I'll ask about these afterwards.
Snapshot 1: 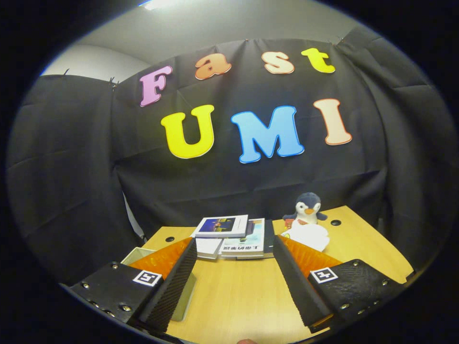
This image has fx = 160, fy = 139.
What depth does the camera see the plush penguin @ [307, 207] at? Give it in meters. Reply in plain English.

The distance between the lens and the plush penguin @ [307, 207] is 0.516 m.

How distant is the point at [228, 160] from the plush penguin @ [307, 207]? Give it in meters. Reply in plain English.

Between the plush penguin @ [307, 207] and the point at [228, 160], the distance is 0.479 m.

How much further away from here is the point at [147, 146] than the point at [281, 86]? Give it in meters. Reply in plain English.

How much farther the point at [147, 146] is than the point at [281, 86] from the camera: 0.187 m.

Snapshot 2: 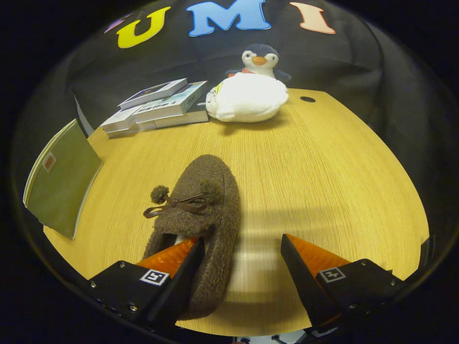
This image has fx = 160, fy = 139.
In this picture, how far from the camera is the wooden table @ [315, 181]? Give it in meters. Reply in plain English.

Measured from the camera, the wooden table @ [315, 181] is 0.203 m away.

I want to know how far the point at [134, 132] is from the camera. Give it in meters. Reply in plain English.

The point at [134, 132] sits 0.407 m from the camera.

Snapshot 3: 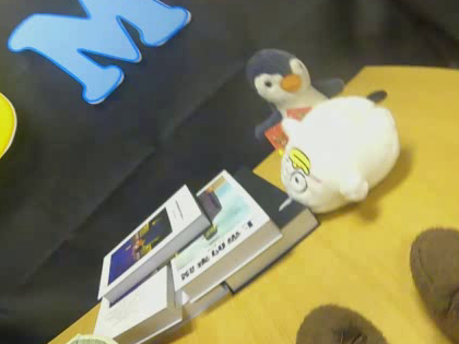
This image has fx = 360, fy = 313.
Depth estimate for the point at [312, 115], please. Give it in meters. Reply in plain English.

The camera is separated from the point at [312, 115] by 0.493 m.

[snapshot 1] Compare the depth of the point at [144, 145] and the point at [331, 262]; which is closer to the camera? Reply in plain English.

When the point at [144, 145] and the point at [331, 262] are compared by distance to the camera, the closer is the point at [331, 262].

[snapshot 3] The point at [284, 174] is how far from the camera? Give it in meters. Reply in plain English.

The depth of the point at [284, 174] is 0.525 m.

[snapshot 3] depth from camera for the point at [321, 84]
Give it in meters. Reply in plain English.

Seen from the camera, the point at [321, 84] lies at a depth of 0.577 m.

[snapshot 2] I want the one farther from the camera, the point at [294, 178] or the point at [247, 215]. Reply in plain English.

Out of the point at [294, 178] and the point at [247, 215], the one further from the camera is the point at [294, 178].

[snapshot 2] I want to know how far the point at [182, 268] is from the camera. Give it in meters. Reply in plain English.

The photo places the point at [182, 268] at a depth of 0.084 m.

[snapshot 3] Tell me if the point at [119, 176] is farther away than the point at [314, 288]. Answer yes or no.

Yes.

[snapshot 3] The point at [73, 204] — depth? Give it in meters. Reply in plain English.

Relative to the camera, the point at [73, 204] sits at a depth of 0.773 m.

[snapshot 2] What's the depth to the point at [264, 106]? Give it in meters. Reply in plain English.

The range from the camera to the point at [264, 106] is 0.277 m.

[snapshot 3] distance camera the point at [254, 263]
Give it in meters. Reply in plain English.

The distance between the camera and the point at [254, 263] comes out to 0.468 m.

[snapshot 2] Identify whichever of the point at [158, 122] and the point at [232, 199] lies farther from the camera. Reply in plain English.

Seen from the camera, of the point at [158, 122] and the point at [232, 199] the further one is the point at [158, 122].

